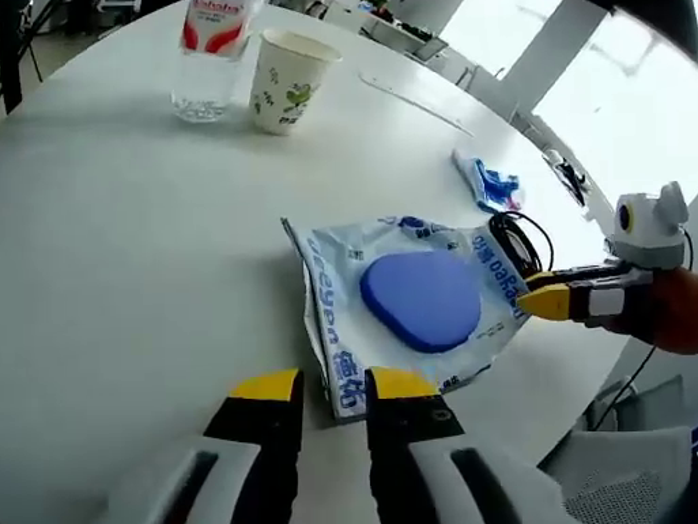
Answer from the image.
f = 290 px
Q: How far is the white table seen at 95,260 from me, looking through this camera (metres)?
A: 0.108
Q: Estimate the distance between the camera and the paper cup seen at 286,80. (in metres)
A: 0.179
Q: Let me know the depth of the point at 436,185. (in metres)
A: 0.308
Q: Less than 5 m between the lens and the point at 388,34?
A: Yes.
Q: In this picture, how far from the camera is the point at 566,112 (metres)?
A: 1.906
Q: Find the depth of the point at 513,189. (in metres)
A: 0.395
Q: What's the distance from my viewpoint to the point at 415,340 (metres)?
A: 0.163
